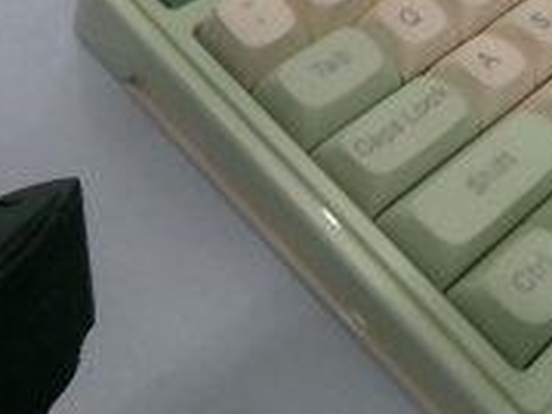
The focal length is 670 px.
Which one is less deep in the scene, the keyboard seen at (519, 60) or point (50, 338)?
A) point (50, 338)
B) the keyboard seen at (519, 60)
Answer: A
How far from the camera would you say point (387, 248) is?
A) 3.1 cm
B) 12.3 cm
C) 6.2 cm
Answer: B
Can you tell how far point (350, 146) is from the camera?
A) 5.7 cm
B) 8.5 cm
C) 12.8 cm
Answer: C
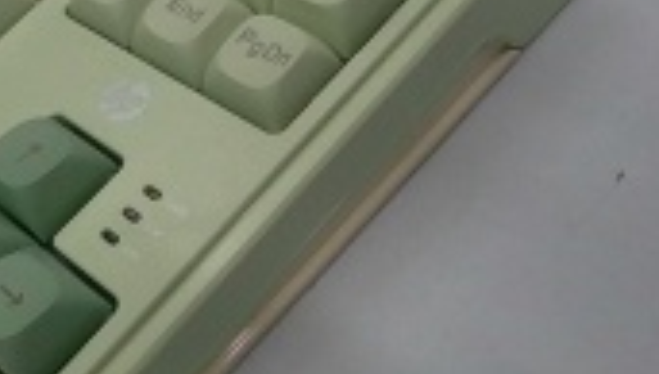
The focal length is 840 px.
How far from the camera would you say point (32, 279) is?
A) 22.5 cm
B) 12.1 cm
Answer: B
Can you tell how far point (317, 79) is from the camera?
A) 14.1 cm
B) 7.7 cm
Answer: A
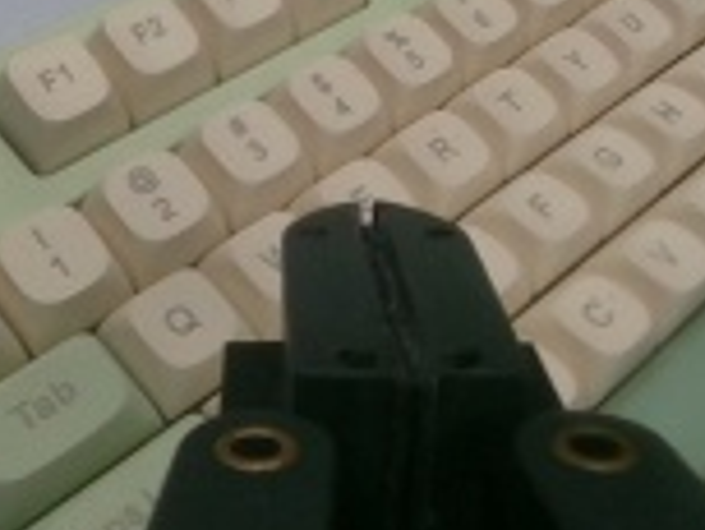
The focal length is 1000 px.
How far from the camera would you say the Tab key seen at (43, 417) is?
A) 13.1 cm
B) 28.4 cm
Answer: A
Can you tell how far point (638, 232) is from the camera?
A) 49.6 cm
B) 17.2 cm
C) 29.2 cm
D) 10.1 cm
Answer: B
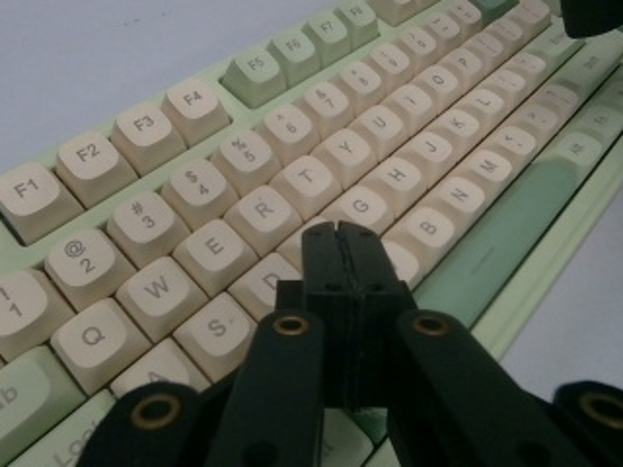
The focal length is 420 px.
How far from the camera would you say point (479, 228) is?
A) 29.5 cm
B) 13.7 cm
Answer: B
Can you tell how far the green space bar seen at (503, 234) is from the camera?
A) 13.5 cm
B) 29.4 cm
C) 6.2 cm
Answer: A
